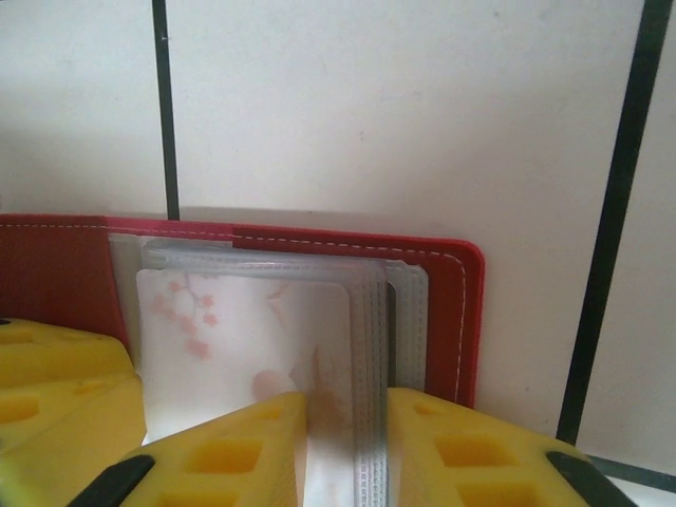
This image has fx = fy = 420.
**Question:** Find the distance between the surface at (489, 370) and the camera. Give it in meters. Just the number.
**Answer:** 0.090

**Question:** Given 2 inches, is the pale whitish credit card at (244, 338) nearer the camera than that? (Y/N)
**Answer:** N

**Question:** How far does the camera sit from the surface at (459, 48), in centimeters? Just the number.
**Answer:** 7.7

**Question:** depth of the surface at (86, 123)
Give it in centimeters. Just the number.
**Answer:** 11.3

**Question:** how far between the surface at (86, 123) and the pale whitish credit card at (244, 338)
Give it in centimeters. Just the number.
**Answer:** 7.5

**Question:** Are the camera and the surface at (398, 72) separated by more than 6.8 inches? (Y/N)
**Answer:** N

